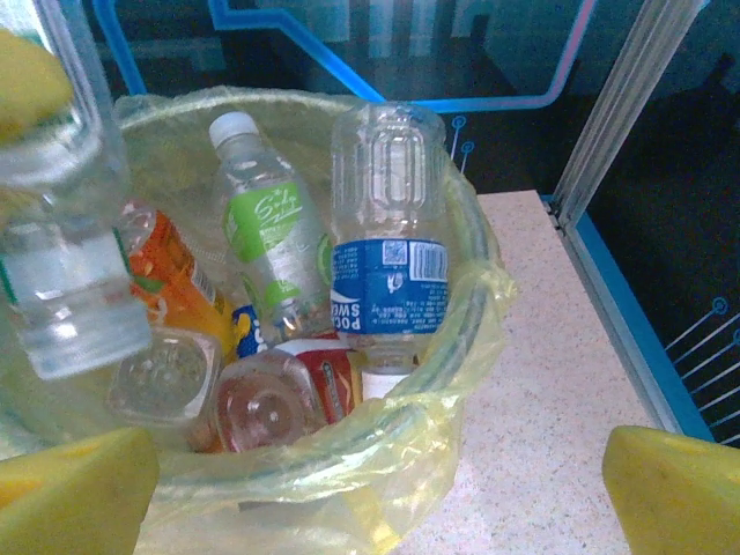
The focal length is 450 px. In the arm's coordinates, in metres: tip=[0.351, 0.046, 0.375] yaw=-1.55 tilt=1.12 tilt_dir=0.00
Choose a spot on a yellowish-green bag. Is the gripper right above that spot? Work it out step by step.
Yellowish-green bag: pixel (355, 485)
Going straight down, the gripper lands: below the image
Offset right in the image ≈ -0.007 m
Offset up in the image ≈ 0.015 m
Image right, in the arm's axes = (cos(yaw), sin(yaw)) = (cos(-1.55), sin(-1.55)) = (0.021, -1.000)
Image up, in the arm's axes = (-sin(yaw), cos(yaw)) = (1.000, 0.021)
Move = offset right * image right + offset up * image up = -0.007 * (0.021, -1.000) + 0.015 * (1.000, 0.021) = (0.015, 0.007) m
Goal = tip + move = (0.351, 0.046) + (0.015, 0.007) = (0.366, 0.053) m
Distance to move = sqrt(0.015^2 + 0.007^2) = 0.017 m
Lined up (within 0.02 m)? 0.017 < 0.02, so yes
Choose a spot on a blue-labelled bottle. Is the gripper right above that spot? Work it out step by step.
Blue-labelled bottle: pixel (389, 259)
Going straight down, the gripper lands: below the image
Offset right in the image ≈ 0.008 m
Offset up in the image ≈ 0.115 m
Image right, in the arm's axes = (cos(yaw), sin(yaw)) = (cos(-1.55), sin(-1.55)) = (0.021, -1.000)
Image up, in the arm's axes = (-sin(yaw), cos(yaw)) = (1.000, 0.021)
Move = offset right * image right + offset up * image up = 0.008 * (0.021, -1.000) + 0.115 * (1.000, 0.021) = (0.115, -0.006) m
Goal = tip + move = (0.351, 0.046) + (0.115, -0.006) = (0.466, 0.040) m
Distance to move = sqrt(0.115^2 + (-0.006)^2) = 0.115 m
Lined up (within 0.02 m)? 0.115 >= 0.02, so no
